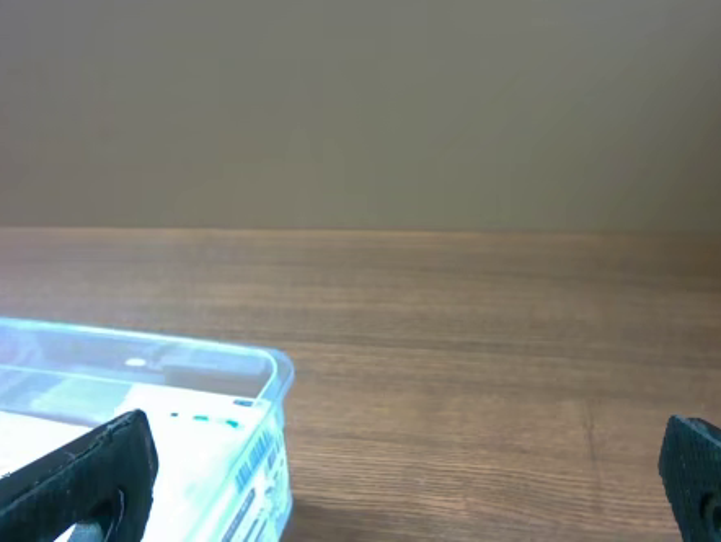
(1) How far from the tips of my gripper is the container @ (66, 373)?
Solution: approx. 11.6 in
